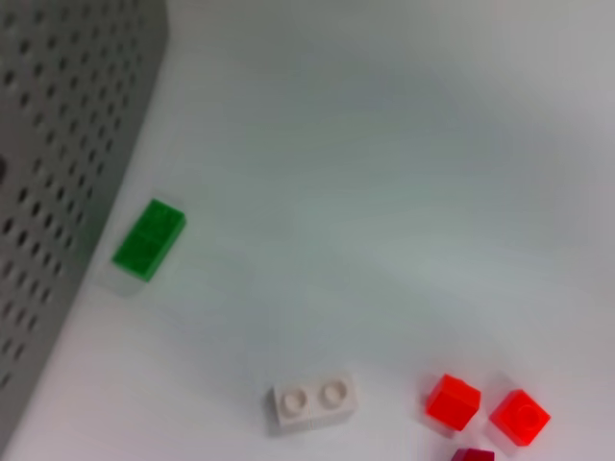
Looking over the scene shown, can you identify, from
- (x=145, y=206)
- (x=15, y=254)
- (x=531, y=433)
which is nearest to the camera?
(x=15, y=254)

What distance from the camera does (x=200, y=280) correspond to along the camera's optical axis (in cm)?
25.0

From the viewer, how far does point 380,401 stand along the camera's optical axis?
235 mm

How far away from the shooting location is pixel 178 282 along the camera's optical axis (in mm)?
250

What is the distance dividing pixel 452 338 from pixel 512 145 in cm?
9.9

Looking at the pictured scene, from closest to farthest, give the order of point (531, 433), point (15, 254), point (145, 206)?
point (15, 254)
point (531, 433)
point (145, 206)

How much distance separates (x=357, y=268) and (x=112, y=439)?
12.0cm

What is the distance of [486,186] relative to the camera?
270 millimetres

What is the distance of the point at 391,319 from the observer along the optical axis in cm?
24.7

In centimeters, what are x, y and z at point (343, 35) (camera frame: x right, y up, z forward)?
(2.1, 10.1, 29.7)

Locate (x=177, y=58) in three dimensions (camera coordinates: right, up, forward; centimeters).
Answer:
(-6.0, 8.6, 28.8)

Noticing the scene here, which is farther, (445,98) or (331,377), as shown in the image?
(445,98)

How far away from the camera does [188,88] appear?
0.28 m

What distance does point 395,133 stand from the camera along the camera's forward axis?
0.912 ft

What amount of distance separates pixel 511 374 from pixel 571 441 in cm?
3.3

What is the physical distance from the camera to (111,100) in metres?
0.22

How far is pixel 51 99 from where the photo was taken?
17.8cm

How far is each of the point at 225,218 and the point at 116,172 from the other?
0.162ft

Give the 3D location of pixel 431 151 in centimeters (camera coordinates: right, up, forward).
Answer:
(6.1, 3.9, 27.5)

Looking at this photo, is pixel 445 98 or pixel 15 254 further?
pixel 445 98

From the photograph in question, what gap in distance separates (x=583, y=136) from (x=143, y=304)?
21.7 cm

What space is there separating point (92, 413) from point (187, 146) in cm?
12.2

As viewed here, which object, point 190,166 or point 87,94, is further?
point 190,166
